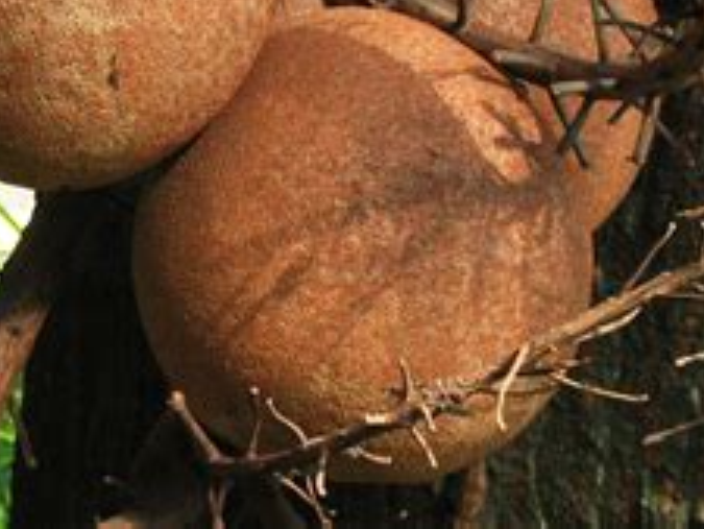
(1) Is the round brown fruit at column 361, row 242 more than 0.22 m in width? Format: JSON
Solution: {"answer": false}
